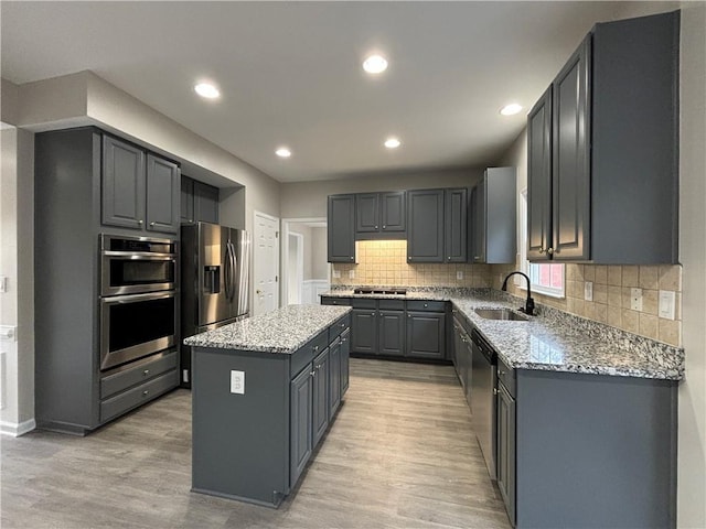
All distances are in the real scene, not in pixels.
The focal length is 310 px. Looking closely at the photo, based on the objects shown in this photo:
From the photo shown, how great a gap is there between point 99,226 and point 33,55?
46.0 inches

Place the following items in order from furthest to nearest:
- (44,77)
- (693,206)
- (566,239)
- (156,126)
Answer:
(156,126) > (44,77) > (566,239) > (693,206)

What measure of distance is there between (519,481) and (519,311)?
1.86 metres

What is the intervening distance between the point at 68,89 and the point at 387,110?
2457mm

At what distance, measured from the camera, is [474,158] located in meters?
4.14

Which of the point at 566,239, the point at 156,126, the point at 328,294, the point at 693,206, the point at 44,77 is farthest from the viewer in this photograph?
the point at 328,294

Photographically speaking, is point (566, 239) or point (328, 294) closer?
point (566, 239)

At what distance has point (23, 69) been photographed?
2.25 metres

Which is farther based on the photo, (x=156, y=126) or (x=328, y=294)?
(x=328, y=294)

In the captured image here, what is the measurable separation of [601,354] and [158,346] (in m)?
3.47

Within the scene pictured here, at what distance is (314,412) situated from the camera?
2084mm

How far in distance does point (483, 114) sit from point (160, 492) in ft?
12.3

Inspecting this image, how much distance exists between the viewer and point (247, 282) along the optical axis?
13.5 feet

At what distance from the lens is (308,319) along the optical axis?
247cm

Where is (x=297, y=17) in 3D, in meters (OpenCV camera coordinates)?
(-0.31, -1.37, 1.74)

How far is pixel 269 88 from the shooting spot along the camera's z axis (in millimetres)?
2471

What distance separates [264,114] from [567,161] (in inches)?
97.2

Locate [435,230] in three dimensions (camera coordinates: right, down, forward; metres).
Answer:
(1.18, -0.48, 4.50)

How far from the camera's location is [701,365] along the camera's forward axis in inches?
48.8

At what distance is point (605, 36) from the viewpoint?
4.61 ft

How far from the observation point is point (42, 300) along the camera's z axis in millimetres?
2535

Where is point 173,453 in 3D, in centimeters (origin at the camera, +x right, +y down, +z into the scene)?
(-127, 134, 222)
